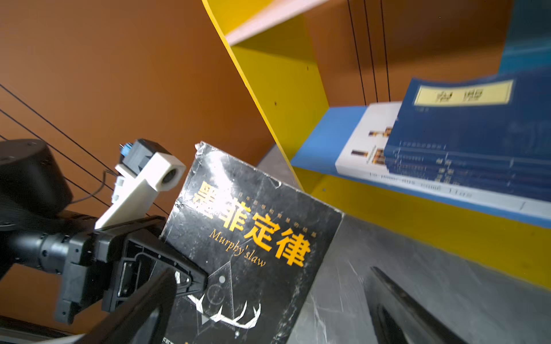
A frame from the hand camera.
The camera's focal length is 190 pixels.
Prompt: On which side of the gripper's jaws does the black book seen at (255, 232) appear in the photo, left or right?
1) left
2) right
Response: 1

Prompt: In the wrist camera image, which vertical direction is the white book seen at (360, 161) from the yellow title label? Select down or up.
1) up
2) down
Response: 2

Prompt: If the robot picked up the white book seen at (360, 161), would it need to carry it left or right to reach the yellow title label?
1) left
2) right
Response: 2

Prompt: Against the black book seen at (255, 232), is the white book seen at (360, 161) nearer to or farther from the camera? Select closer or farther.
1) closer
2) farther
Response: 2

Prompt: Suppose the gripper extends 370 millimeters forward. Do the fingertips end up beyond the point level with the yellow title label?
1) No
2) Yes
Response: 2

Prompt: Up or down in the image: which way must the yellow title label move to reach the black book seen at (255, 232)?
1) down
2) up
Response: 1

